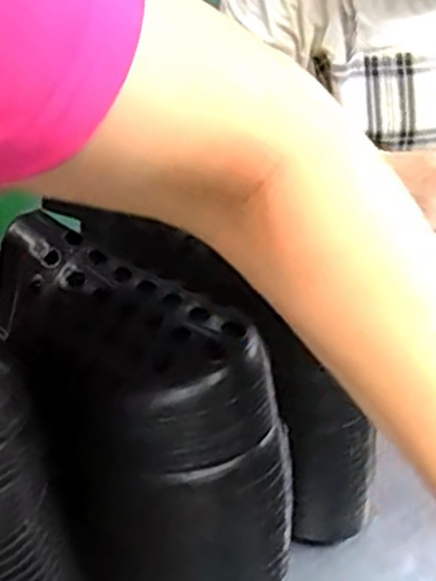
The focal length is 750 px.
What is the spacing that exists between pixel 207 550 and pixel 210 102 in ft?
0.755

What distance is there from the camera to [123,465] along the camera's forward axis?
0.356 metres

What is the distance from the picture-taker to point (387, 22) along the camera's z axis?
0.723m

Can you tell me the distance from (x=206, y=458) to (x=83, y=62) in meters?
0.207

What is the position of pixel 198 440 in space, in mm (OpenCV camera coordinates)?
(-9, 68, 344)

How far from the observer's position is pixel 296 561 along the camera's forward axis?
1.706ft

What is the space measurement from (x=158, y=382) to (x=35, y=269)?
0.322 ft

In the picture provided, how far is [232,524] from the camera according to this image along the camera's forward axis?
1.197 feet

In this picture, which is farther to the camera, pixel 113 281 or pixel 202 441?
pixel 113 281

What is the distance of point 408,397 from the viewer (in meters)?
0.266

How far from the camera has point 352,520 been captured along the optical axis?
50.8cm

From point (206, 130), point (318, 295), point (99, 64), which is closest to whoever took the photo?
point (99, 64)

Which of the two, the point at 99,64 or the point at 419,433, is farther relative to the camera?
the point at 419,433

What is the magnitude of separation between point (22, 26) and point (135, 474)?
231 millimetres

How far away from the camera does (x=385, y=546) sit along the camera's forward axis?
528 millimetres

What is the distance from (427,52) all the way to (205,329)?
0.508 m

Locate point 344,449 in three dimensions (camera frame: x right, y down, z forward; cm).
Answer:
(7.3, 9.3, 44.9)

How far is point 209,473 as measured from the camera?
13.90 inches

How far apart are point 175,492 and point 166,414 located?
0.149 feet

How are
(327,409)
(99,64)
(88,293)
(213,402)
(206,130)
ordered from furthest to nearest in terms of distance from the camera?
(327,409) → (88,293) → (213,402) → (206,130) → (99,64)

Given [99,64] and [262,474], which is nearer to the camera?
[99,64]

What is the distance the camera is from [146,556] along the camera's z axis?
0.390m

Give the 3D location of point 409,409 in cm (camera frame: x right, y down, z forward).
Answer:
(6.6, 4.1, 26.8)
